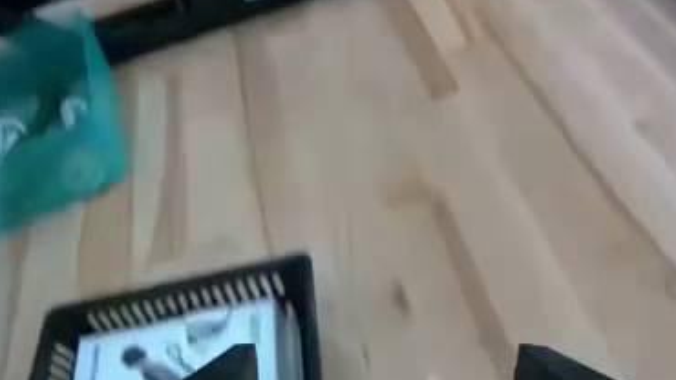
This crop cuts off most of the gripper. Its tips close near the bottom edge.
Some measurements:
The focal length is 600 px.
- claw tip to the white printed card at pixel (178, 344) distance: 234 mm
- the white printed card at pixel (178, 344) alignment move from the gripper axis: 99 mm to the left; 93 mm down
